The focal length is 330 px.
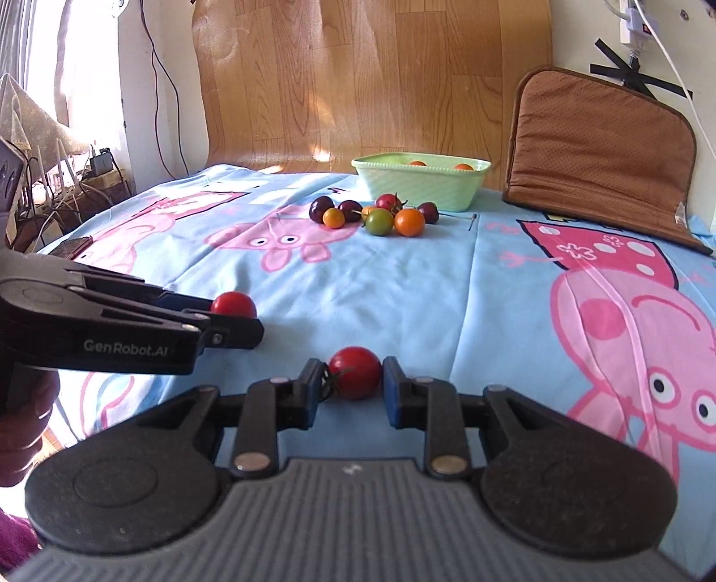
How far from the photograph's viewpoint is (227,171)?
2.187 ft

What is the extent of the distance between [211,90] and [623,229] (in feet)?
2.884

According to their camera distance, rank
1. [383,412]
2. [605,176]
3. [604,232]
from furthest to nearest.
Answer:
[605,176], [604,232], [383,412]

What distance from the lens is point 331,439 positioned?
0.450 feet

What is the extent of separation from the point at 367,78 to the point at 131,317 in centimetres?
59.0

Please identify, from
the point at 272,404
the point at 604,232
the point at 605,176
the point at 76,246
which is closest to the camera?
the point at 272,404

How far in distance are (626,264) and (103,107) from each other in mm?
1121

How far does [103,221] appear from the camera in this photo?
0.469m

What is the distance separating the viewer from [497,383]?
15.7 cm

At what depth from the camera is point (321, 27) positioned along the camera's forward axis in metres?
0.498

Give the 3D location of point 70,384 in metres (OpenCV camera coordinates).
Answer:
(-0.186, 0.065, 0.158)

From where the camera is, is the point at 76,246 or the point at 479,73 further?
the point at 479,73

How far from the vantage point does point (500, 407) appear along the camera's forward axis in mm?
76

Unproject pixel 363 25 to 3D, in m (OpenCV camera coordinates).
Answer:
(0.026, -0.475, 0.470)

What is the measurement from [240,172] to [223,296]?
0.543m

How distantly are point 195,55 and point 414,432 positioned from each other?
90.6 centimetres

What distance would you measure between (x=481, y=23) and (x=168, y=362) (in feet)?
1.987

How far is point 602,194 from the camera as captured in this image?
441 millimetres

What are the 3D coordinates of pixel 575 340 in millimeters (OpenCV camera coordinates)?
(143, 34, 174)

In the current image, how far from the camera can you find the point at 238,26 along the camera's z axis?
543mm

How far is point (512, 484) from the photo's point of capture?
0.152 ft

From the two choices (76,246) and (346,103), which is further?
(346,103)

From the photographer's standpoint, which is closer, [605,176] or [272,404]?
[272,404]
